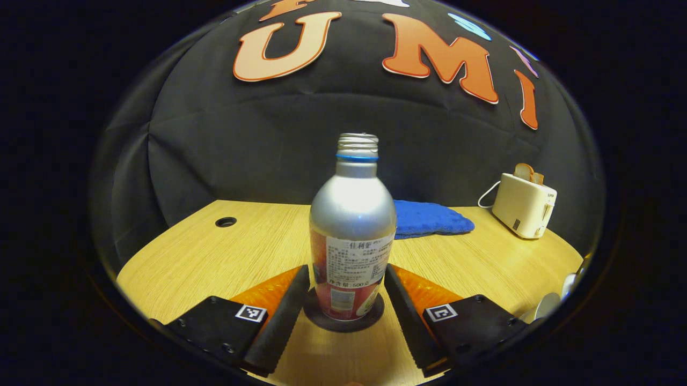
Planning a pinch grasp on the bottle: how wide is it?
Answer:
Best guess: 5.2 centimetres.
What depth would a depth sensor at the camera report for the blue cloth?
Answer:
It's 33.1 centimetres away.
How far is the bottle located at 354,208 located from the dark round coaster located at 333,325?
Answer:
Straight line: 14.1 centimetres.
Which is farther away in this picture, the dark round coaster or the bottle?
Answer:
The dark round coaster, by depth.
